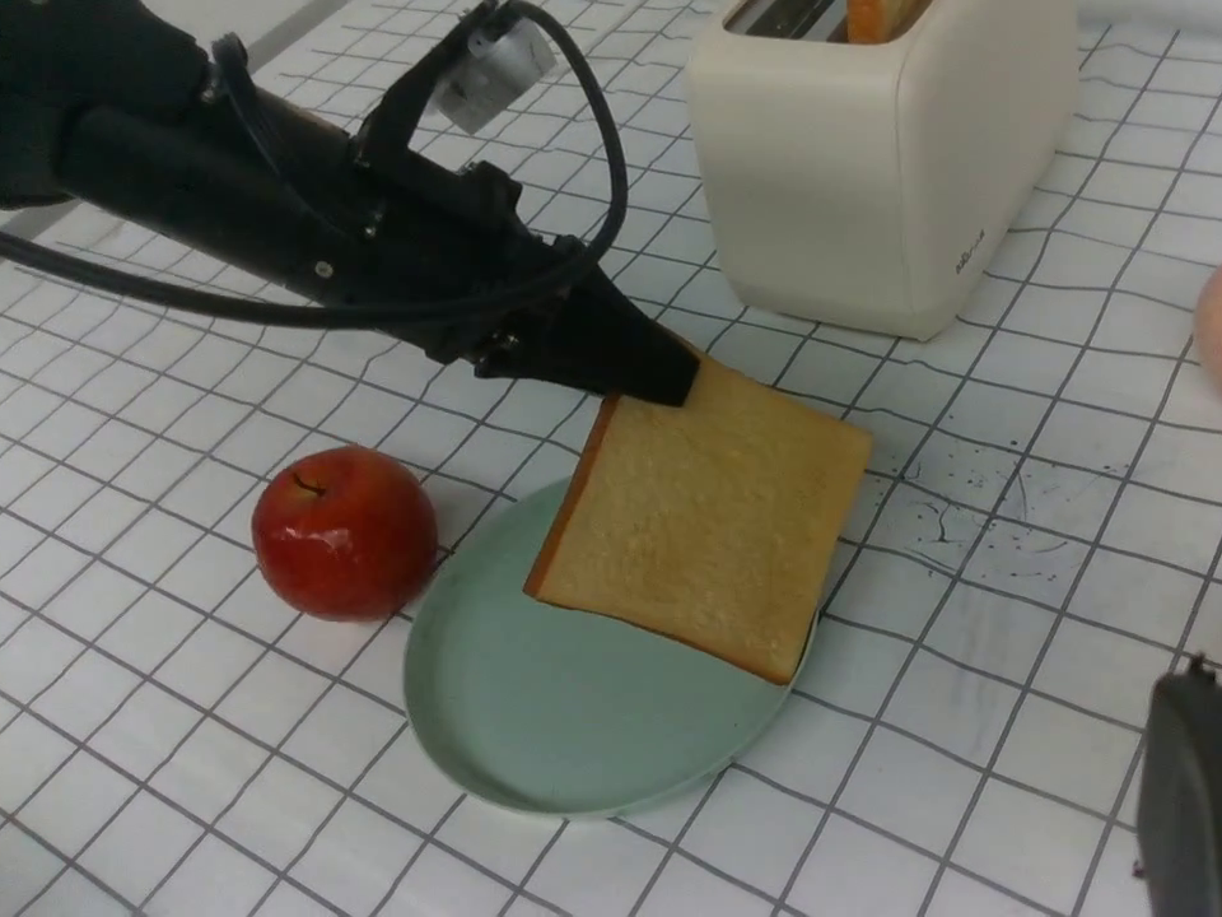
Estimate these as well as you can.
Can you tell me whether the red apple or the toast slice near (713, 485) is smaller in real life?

the red apple

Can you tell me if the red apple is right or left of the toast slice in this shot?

left

